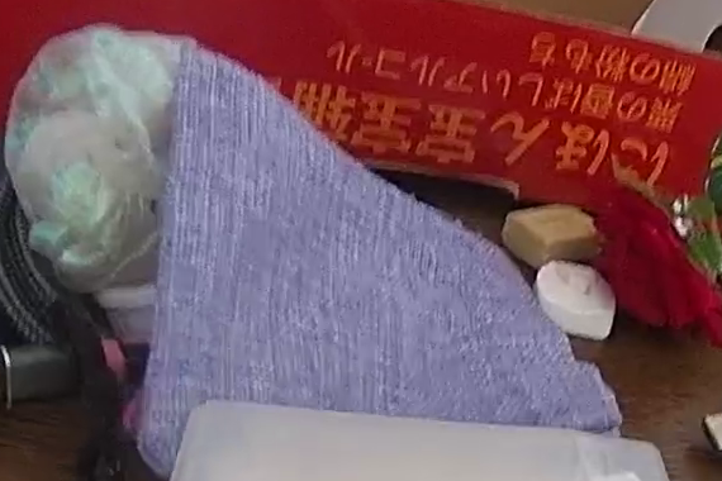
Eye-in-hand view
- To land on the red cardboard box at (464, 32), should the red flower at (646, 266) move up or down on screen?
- Up.
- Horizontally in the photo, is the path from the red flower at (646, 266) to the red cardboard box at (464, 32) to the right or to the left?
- Left.
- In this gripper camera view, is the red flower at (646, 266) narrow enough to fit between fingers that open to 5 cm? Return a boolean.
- True
